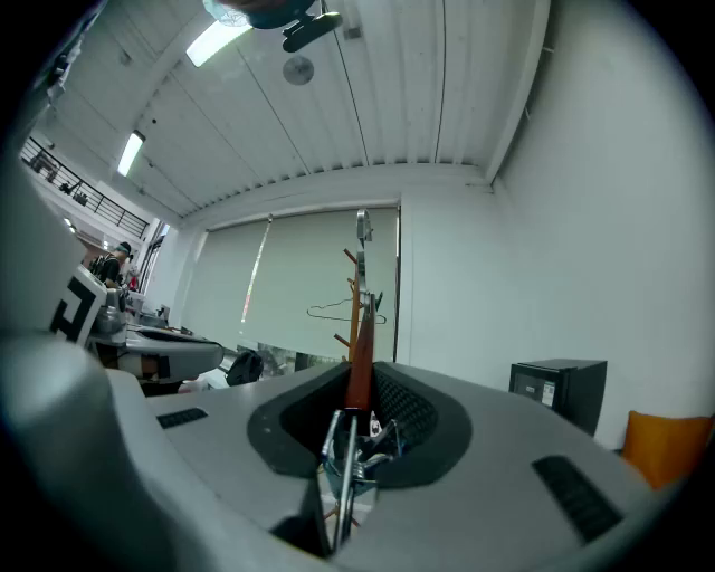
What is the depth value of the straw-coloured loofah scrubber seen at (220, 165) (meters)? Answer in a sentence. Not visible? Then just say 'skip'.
skip
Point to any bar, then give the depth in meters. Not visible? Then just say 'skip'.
(358, 385), 0.09 m
